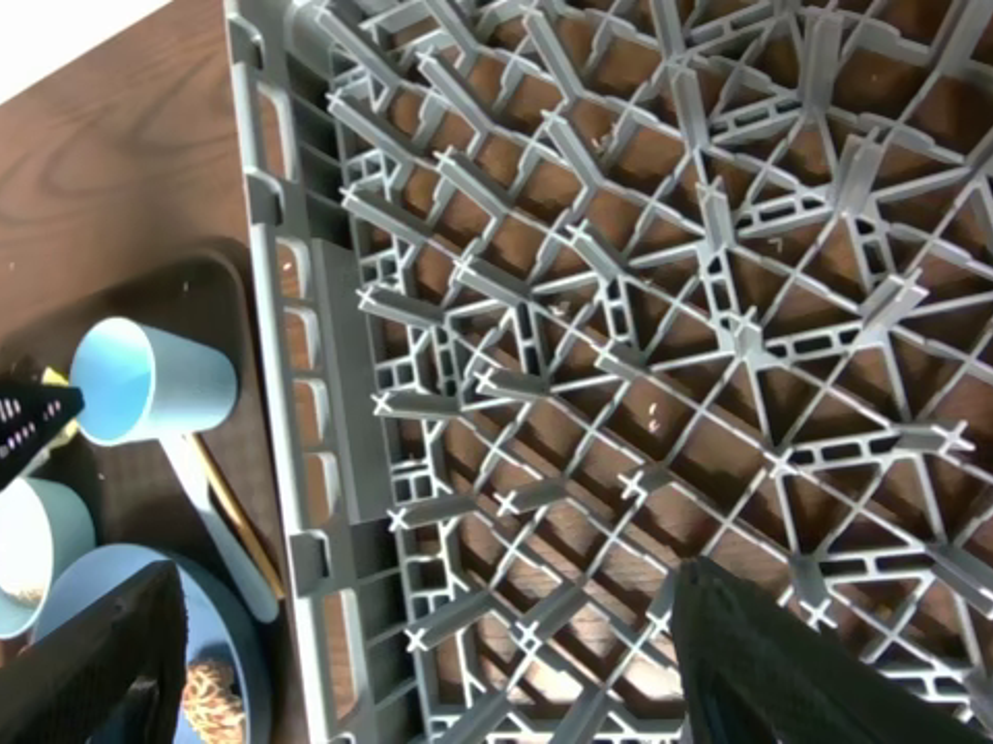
**Question:** gripper to the light blue cup located at (158, 381): go left or go right?
**Answer:** Confirmed: left.

**Question:** Determine the axial distance between the fingertips and the light blue cup located at (158, 381).
**Answer:** Roughly 281 millimeters ahead of the tips.

